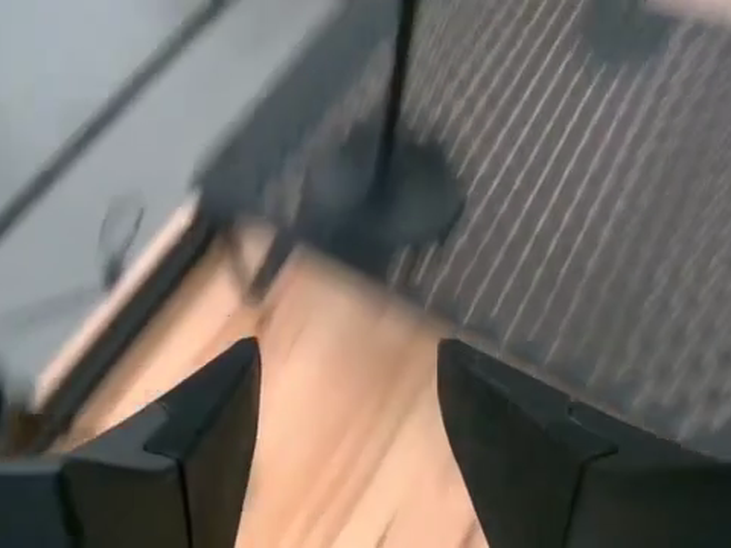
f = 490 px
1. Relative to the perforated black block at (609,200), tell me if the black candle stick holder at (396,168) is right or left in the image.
left
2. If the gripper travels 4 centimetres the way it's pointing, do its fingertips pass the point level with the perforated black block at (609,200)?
no
